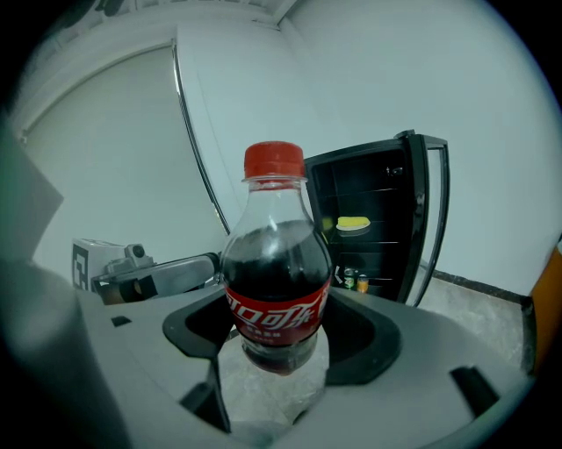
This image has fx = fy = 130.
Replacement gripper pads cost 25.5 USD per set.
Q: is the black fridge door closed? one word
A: No
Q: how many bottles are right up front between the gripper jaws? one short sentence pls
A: There is one bottle between the gripper jaws.
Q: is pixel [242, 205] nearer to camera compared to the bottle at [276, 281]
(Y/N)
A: N
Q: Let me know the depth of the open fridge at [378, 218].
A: 632 mm
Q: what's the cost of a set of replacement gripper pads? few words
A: 25.5 USD per set
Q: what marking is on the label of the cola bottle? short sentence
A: The label has large white Chinese-style lettering on it.
